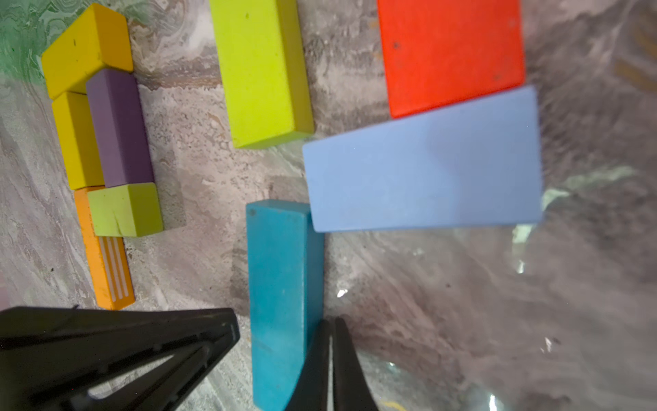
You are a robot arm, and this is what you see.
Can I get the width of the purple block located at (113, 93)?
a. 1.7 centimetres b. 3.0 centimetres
b.

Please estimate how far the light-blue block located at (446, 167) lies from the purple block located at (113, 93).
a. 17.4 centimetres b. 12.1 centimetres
a.

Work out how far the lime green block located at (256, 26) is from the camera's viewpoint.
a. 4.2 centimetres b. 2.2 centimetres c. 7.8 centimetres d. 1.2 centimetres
c.

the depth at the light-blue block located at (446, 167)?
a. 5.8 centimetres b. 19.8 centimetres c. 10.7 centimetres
a.

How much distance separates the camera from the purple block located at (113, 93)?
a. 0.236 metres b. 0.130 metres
b.

